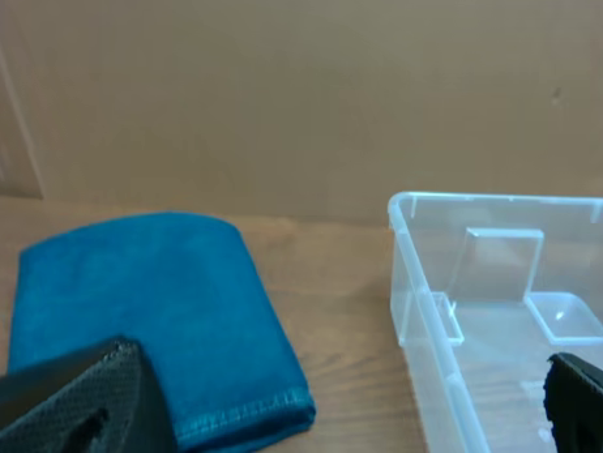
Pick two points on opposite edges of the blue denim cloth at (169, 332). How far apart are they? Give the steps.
Actual span ~ 23.8 cm
Edge pixels: (12, 332), (282, 332)
Span in pixels = 282 - 12 = 270 px
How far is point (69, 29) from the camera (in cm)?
52.1
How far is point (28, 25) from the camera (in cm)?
51.9
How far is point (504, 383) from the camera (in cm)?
41.5
